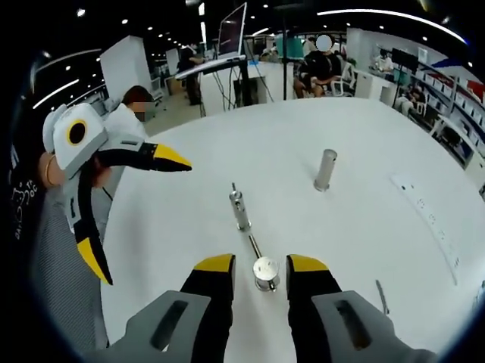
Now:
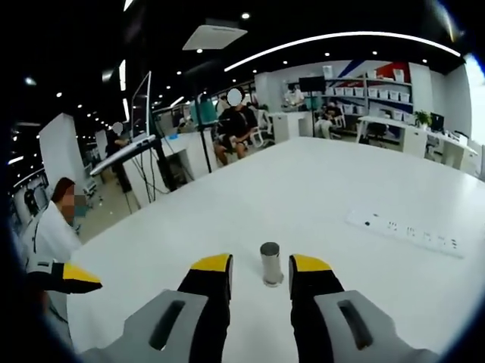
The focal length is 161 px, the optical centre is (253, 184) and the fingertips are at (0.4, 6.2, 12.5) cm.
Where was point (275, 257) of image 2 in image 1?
[332, 161]
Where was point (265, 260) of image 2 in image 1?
[323, 162]
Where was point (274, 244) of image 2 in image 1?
[334, 152]
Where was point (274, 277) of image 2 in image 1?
[324, 181]
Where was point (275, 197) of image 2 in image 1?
[342, 135]
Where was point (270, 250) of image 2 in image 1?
[331, 156]
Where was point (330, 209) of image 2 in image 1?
[382, 163]
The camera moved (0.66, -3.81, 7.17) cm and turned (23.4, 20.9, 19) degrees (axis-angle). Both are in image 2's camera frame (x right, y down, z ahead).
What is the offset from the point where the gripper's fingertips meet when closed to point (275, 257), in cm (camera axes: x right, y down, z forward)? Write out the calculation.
In image 1: (332, 161)
Lens distortion: too large to triangulate
Depth ≈ 14.1 cm
Right of the camera ≈ 2.1 cm
Down from the camera ≈ 7.0 cm
Offset = (right, down, depth) − fingertips = (2.1, 7.0, 14.1) − (0.4, 6.2, 12.5) = (1.7, 0.8, 1.6) cm
Would closing now pinch that exact spot? no
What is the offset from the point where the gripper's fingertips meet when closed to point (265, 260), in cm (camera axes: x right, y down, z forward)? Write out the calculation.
In image 1: (323, 162)
Lens distortion: too large to triangulate
Depth ≈ 14.2 cm
Right of the camera ≈ 1.2 cm
Down from the camera ≈ 7.4 cm
Offset = (right, down, depth) − fingertips = (1.2, 7.4, 14.2) − (0.4, 6.2, 12.5) = (0.8, 1.2, 1.7) cm
Would closing now pinch that exact spot? no
